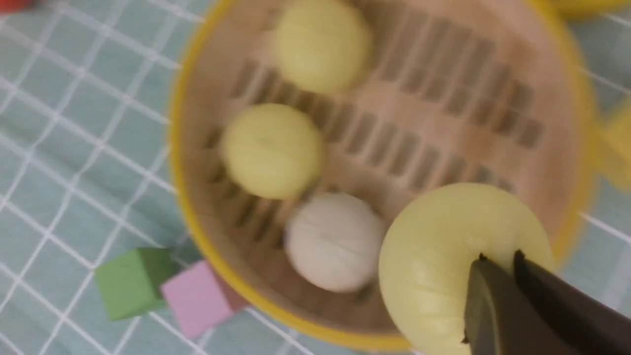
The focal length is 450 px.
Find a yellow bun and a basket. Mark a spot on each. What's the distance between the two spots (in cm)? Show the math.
Yellow bun: at (272, 142), depth ≈ 23.9 cm
Basket: at (470, 110), depth ≈ 26.7 cm
Offset across the image ≈ 11.6 cm
Depth offset = 26.7 - 23.9 = 2.8 cm
Distance = √(offset across the image² + depth offset²) = √(11.6² + 2.8²) = 11.9 cm
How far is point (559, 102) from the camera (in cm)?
23.8
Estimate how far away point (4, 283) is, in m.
0.375
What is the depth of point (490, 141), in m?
0.260
